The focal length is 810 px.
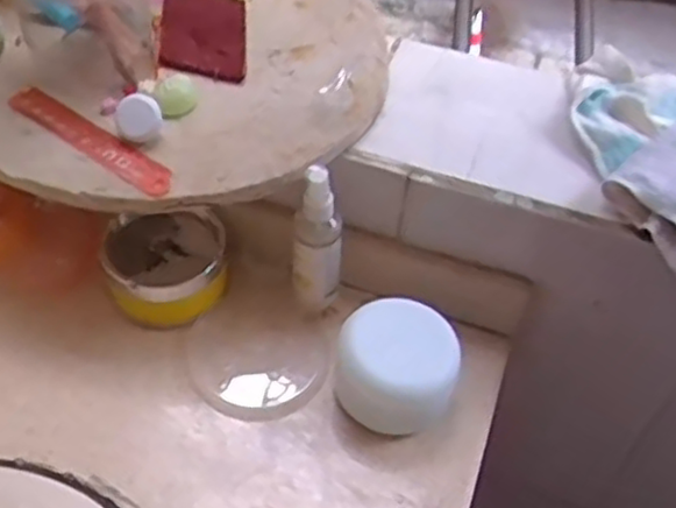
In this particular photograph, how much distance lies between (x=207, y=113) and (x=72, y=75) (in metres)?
0.108

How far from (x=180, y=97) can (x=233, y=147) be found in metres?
0.066

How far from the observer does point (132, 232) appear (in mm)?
645

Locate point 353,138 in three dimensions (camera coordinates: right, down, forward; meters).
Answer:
(0.011, -0.088, 0.615)

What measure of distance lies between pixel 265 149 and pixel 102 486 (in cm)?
26.5

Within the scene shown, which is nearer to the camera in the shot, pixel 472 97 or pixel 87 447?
pixel 87 447

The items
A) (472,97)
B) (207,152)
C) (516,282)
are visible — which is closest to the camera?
(207,152)

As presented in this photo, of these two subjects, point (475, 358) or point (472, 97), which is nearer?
point (475, 358)

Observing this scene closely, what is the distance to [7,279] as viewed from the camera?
0.667m

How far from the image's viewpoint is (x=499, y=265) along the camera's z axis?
24.96 inches

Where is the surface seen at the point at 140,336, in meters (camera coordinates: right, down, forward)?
(-0.158, 0.066, 0.645)

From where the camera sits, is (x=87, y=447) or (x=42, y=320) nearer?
(x=87, y=447)

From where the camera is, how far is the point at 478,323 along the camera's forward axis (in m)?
0.672

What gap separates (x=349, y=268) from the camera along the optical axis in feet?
2.226

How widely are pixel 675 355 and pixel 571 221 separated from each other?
0.173 m

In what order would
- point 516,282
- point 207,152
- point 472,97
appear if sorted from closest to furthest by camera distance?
point 207,152 → point 516,282 → point 472,97

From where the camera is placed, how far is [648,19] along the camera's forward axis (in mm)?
915

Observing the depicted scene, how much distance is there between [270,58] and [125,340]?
0.256m

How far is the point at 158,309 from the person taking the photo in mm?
634

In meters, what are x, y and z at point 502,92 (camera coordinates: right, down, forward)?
(0.142, -0.139, 0.704)

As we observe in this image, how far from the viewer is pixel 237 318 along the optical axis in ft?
2.166

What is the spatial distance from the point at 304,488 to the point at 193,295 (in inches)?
6.90

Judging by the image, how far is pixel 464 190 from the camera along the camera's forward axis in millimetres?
598
